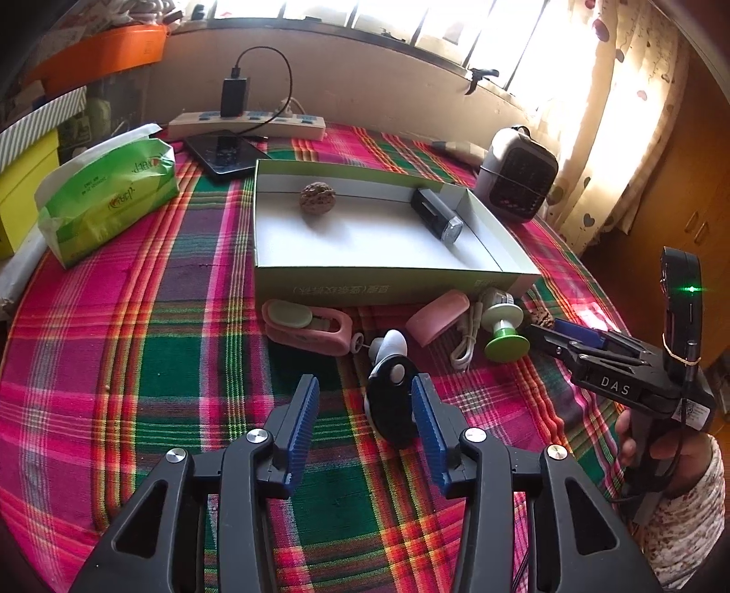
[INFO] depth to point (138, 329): 127 mm
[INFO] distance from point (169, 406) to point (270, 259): 118 mm
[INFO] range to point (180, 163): 248 mm
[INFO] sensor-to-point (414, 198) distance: 287 mm
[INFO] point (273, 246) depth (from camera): 196 mm
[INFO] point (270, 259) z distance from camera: 186 mm
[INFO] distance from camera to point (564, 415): 172 mm
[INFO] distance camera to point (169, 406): 110 mm
